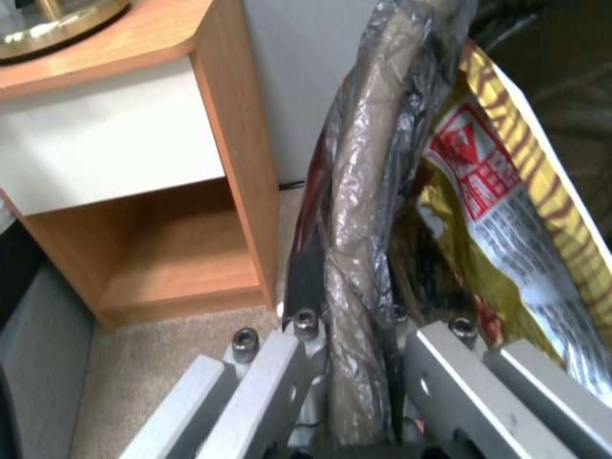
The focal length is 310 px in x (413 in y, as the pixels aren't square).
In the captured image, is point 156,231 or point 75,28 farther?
point 156,231

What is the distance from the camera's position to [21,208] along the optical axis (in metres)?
0.496

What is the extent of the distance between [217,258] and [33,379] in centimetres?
35.4

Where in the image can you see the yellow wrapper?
(510,211)

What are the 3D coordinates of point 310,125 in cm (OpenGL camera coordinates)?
(1.0, 20.1, -79.5)

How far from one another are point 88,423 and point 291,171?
0.625 metres

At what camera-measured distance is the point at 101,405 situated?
0.633 meters

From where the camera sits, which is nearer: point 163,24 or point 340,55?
point 163,24

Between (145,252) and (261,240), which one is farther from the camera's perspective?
(145,252)

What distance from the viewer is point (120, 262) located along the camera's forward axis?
2.458 feet

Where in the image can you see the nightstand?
(160,191)

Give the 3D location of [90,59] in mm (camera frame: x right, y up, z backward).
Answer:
(-265, 159, -381)

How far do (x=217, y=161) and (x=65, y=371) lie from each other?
46.6cm

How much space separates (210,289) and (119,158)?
287mm

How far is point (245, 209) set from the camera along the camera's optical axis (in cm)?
53.2

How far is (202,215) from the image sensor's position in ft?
2.628

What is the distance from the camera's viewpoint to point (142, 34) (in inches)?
16.29

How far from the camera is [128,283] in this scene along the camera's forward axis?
0.707 m

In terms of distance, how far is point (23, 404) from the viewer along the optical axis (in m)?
0.509
